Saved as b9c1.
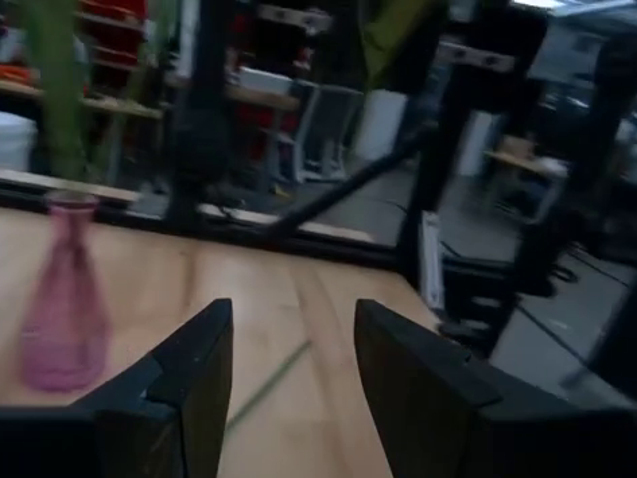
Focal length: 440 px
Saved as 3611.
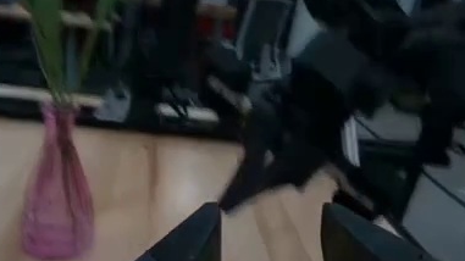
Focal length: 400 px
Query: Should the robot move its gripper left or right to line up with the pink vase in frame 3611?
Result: left
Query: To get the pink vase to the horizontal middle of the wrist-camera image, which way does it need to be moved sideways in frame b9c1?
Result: right
